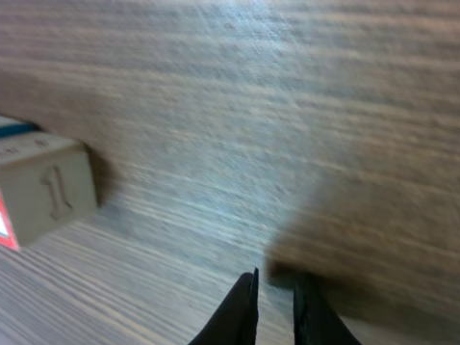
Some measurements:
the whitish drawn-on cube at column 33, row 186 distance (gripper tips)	3 in.
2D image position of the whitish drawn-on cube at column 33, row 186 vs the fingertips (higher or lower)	Higher.
